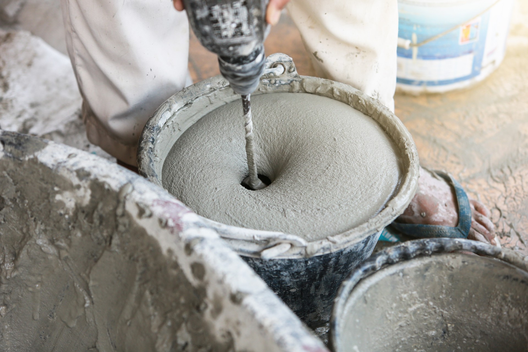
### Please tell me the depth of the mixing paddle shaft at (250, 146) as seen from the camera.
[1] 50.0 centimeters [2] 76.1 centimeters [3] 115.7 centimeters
[2]

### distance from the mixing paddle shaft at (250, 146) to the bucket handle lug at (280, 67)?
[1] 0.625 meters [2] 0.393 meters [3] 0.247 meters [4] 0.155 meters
[4]

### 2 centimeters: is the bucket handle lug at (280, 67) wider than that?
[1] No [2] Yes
[2]

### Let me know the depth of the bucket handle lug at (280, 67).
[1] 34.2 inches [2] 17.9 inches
[1]

